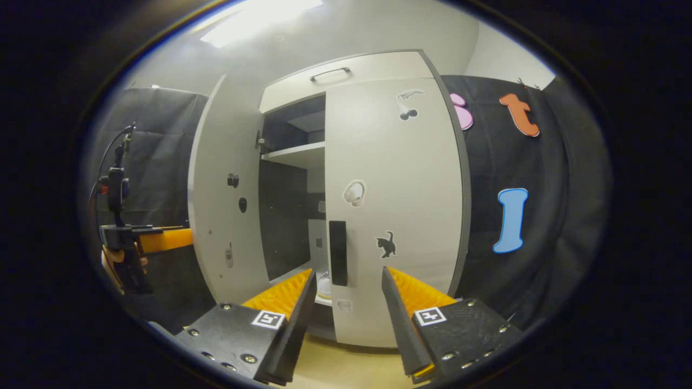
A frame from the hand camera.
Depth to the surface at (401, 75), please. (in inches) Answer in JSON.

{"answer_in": 11.4}

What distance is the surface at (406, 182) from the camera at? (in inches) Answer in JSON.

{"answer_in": 10.8}

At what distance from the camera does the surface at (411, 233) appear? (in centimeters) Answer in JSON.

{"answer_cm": 27.1}

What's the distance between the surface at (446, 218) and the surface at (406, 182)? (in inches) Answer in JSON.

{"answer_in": 3.8}

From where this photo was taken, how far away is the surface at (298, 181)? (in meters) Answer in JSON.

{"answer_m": 0.651}

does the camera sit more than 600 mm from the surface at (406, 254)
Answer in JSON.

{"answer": false}

